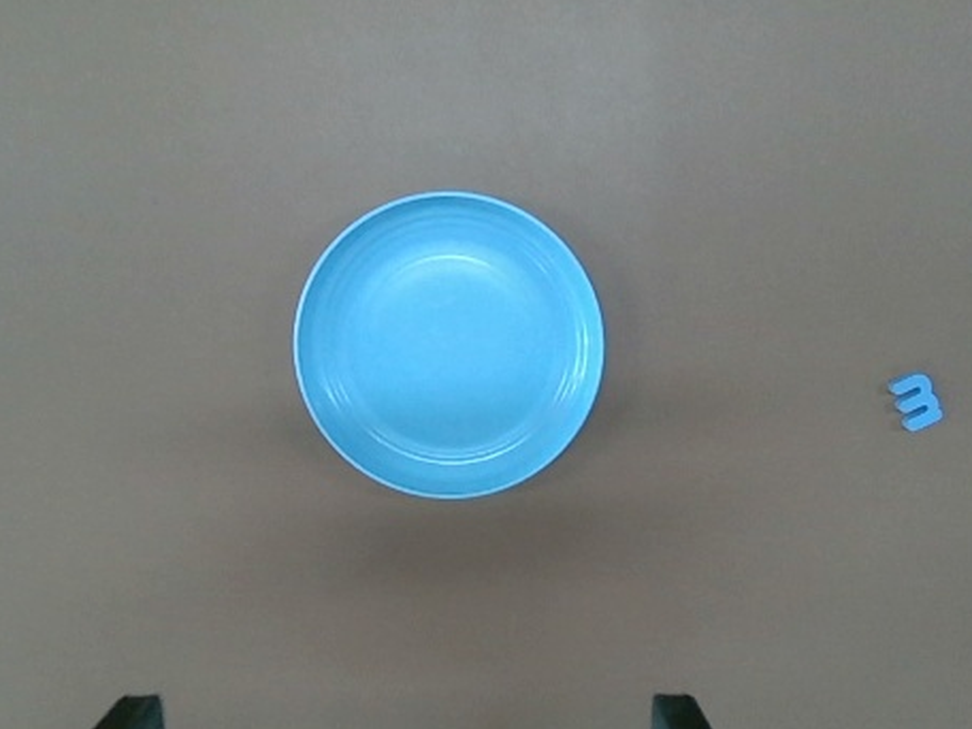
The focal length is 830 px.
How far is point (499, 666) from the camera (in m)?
0.60
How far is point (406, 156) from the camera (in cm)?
52.6
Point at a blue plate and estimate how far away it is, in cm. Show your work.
Location: (448, 322)
Edges: (295, 345), (602, 345)
Span in pixels = 602 - 295 = 307 px
Physical span ≈ 19.6 cm
Distance from the camera = focal length * physical span / span in pixels = 830 * 19.6 / 307 = 53.0 cm
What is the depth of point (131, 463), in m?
0.58
